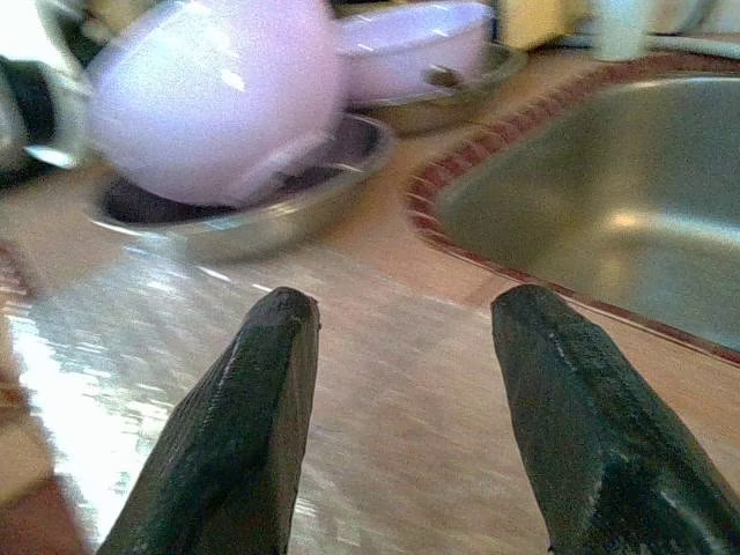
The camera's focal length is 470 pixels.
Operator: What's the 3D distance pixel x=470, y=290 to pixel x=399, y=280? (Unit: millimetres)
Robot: 31
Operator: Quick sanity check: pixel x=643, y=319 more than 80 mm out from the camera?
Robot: Yep.
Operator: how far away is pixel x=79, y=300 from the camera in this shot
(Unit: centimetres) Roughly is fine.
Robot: 23
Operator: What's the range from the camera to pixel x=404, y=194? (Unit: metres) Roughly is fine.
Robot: 0.26
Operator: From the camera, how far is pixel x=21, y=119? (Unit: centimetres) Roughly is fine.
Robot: 23
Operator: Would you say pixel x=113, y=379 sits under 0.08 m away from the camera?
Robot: Nope.
